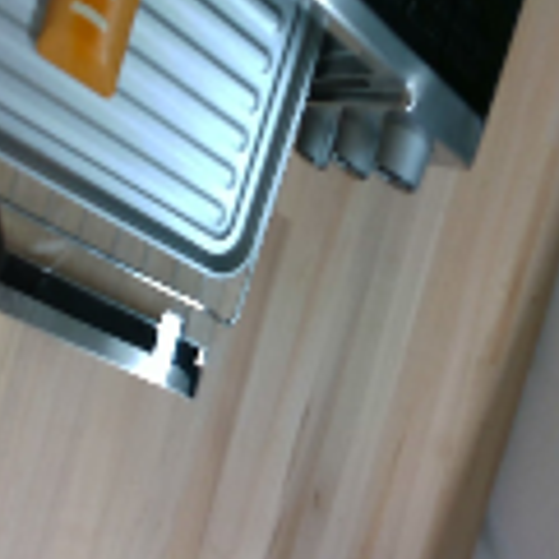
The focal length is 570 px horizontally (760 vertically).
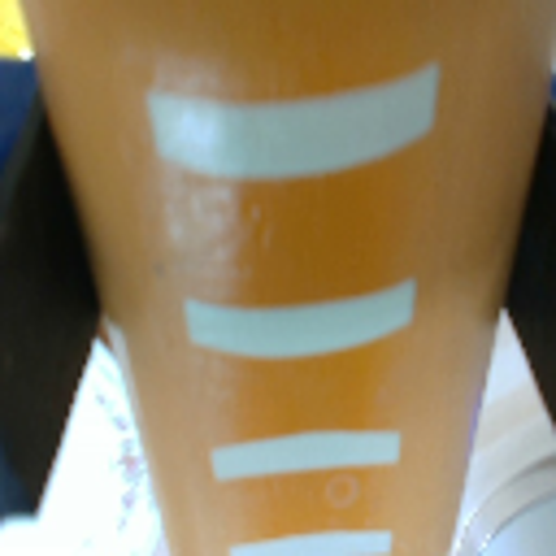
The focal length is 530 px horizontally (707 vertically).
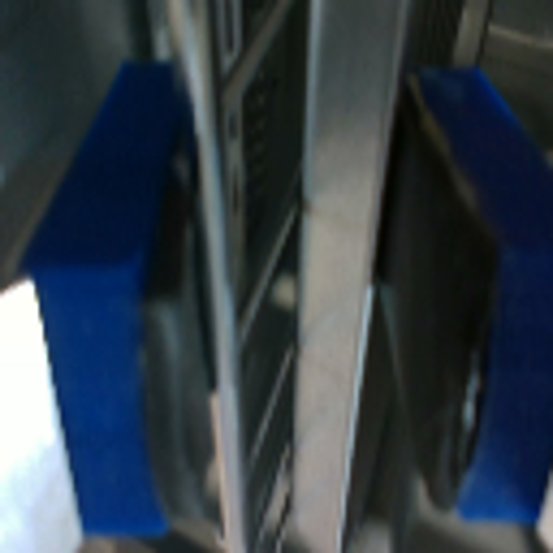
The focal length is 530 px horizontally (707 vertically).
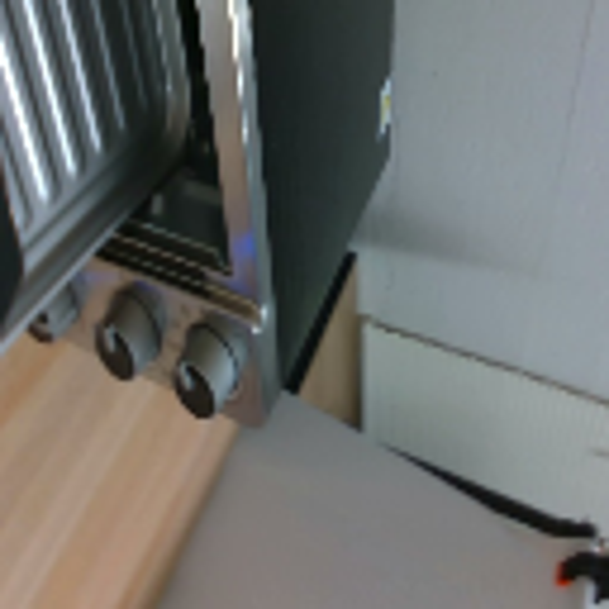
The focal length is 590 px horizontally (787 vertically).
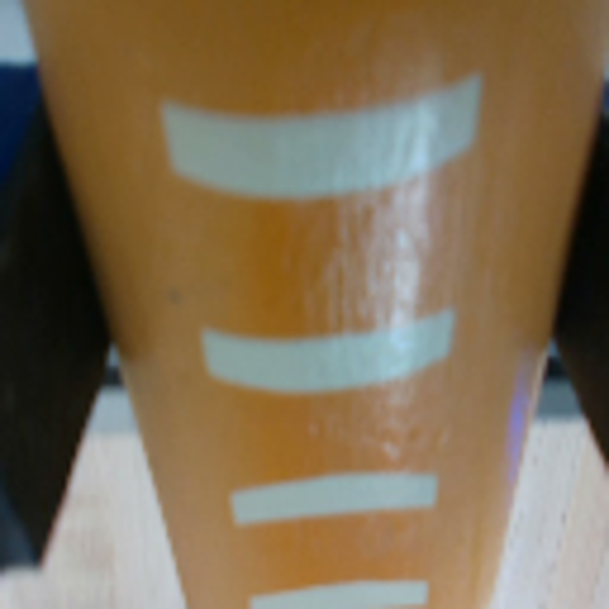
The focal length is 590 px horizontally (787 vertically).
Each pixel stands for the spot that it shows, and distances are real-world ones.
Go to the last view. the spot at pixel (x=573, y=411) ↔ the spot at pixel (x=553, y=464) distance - 2.7 inches.
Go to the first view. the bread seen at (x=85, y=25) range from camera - 13.1 inches.
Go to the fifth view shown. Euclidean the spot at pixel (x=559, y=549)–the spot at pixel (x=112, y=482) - 10.3 inches.
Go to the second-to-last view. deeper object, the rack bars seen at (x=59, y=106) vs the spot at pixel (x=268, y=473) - The spot at pixel (x=268, y=473).
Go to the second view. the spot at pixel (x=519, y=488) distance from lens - 19.1 inches.
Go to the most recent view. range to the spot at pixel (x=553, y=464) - 13.0 inches.
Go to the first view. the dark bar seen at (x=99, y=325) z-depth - 17.6 inches.
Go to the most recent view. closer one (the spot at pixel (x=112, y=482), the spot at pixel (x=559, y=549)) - The spot at pixel (x=112, y=482).
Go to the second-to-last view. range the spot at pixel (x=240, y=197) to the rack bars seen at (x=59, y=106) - 4.4 inches.
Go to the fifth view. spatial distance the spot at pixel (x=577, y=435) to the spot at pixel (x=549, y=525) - 2.0 inches.
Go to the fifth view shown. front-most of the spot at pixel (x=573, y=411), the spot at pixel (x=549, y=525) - The spot at pixel (x=573, y=411).
